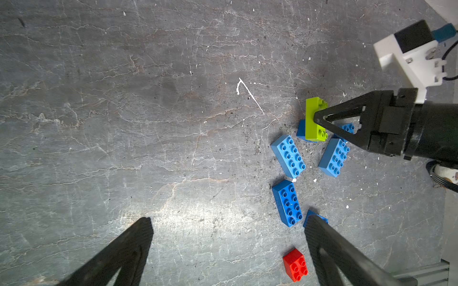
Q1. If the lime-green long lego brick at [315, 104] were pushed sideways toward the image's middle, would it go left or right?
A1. left

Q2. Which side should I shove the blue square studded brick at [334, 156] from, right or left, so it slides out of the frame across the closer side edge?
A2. left

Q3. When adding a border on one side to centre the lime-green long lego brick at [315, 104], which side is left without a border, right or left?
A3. left

